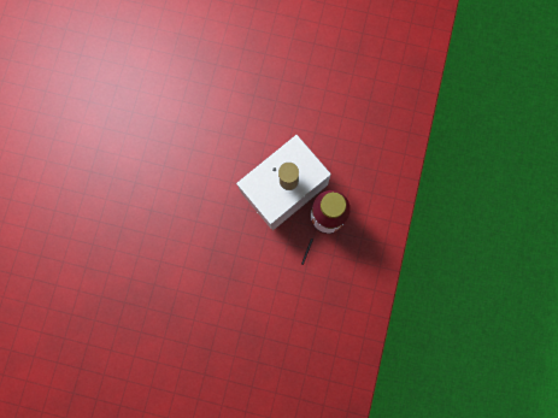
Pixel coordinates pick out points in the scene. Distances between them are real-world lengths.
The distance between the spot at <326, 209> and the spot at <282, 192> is 7.1 cm.
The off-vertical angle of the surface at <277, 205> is 90 deg.
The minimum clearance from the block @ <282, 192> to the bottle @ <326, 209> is 1.1 cm.
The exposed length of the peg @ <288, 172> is 5.5 cm.
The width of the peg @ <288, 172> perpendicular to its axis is 2.5 cm.
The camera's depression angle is 81 deg.
